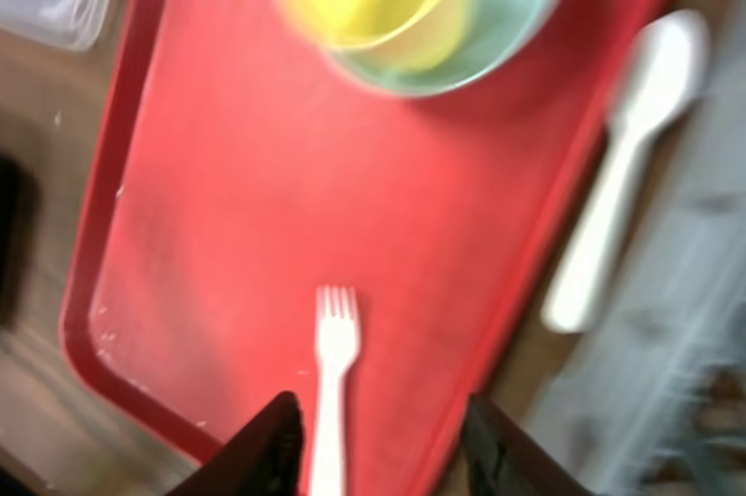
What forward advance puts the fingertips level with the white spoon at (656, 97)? ~15.4 cm
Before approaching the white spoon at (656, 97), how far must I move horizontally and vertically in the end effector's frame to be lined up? right 13.1 cm, then up 4.8 cm
